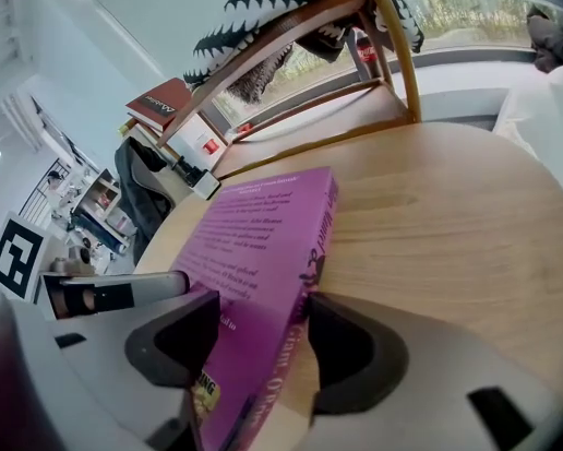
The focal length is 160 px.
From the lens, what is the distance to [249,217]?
0.502ft

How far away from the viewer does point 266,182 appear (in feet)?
0.564

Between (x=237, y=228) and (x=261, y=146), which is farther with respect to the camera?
(x=261, y=146)

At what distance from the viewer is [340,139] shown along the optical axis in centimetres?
28.6

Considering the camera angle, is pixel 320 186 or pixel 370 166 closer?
pixel 320 186

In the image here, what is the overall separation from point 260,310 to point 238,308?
0.017 m

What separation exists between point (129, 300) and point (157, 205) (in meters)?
0.744

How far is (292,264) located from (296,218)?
0.036 m

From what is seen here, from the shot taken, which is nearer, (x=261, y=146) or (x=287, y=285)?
(x=287, y=285)

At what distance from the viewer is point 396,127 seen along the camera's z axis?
0.759 feet

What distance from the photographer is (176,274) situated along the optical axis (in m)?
0.115

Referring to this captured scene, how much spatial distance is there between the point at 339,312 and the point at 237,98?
0.717 metres

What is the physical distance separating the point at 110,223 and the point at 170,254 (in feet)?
7.053

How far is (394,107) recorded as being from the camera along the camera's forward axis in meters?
0.262

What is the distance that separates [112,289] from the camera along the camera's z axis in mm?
82

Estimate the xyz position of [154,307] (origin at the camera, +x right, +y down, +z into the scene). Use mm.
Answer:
(-55, 38, 57)

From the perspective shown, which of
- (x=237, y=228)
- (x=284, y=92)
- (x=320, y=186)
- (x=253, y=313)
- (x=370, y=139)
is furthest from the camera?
(x=284, y=92)

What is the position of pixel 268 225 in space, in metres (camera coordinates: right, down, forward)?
(-0.010, 0.000, 0.134)

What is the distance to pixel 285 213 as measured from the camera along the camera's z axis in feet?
0.436

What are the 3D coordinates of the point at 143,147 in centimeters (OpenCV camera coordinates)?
(-71.7, -40.4, 63.2)

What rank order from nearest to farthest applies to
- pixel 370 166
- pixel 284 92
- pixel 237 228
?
1. pixel 237 228
2. pixel 370 166
3. pixel 284 92

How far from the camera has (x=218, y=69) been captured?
0.651 feet

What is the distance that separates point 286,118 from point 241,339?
2.155 feet
